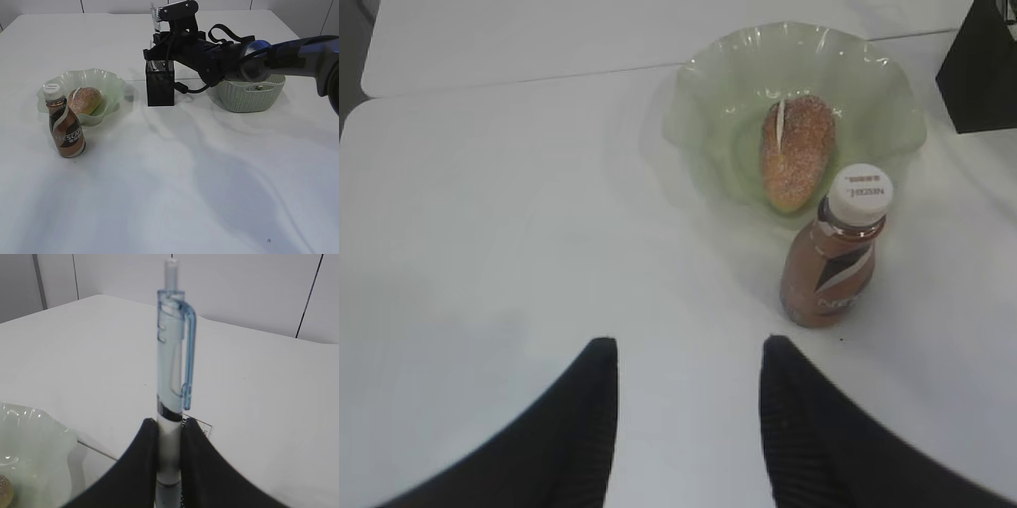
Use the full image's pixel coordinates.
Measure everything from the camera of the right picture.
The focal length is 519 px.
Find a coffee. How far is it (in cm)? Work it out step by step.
Location: (837, 256)
Endpoints: (806, 225), (873, 269)
Apparent span = sqrt((873 - 806)^2 + (269 - 225)^2) = 80 px
True span ≈ 5.3 cm
Distance from the camera = focal length * true span / apparent span = 519 * 5.3 / 80 = 34.4 cm
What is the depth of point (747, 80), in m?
0.51
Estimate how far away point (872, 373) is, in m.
0.39
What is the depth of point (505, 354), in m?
0.42
